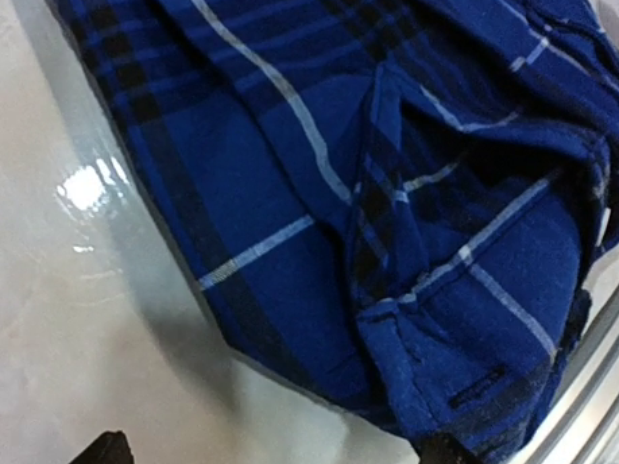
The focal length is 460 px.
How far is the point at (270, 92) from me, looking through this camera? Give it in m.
Its depth is about 0.112 meters.
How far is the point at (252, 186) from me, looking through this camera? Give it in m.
Roughly 0.112 meters.
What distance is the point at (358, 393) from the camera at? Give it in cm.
Looks like 11.5 centimeters.
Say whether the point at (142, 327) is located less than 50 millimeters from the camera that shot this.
Nope
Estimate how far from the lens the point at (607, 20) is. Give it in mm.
About 242 millimeters from the camera.
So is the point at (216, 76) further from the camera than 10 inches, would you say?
Nope
